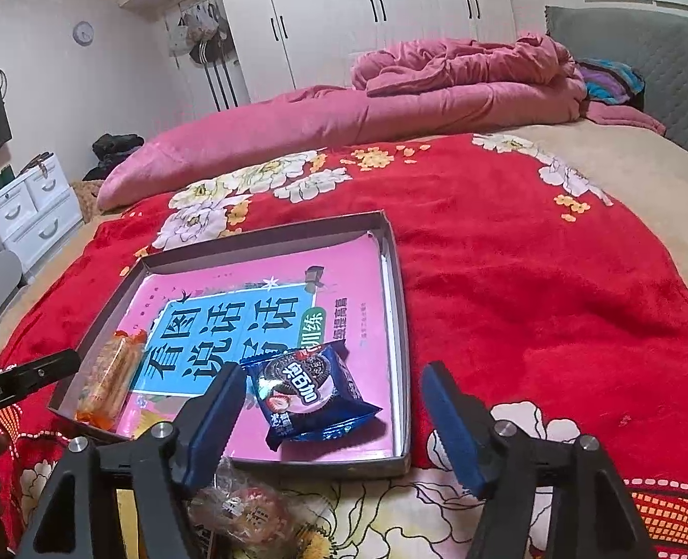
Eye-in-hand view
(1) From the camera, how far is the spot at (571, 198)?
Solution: 28.3 cm.
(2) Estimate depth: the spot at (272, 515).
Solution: 10.9 cm.
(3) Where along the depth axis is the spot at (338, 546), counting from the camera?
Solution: 11.0 cm.
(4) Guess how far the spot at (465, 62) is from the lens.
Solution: 62.0 cm.
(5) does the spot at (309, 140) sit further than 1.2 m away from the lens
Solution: No.
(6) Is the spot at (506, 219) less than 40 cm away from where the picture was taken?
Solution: Yes.
